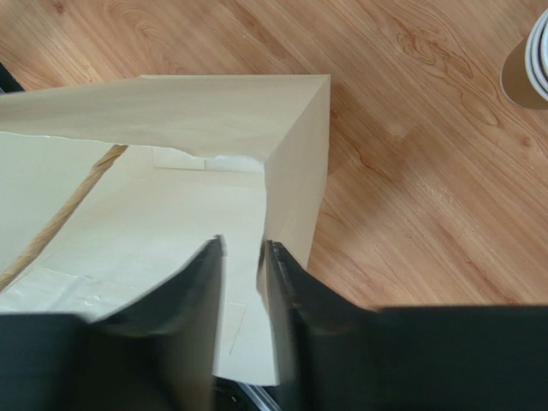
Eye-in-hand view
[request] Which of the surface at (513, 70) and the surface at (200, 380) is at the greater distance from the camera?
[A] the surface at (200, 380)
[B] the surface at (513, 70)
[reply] B
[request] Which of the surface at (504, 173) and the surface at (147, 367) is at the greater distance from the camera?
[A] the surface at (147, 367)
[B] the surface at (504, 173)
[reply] B
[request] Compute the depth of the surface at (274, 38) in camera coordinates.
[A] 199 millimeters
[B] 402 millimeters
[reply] B
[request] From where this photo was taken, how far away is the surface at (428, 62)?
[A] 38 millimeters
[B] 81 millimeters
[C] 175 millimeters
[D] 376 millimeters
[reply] D
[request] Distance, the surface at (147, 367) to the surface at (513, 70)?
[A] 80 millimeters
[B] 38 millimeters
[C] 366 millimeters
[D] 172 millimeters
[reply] C
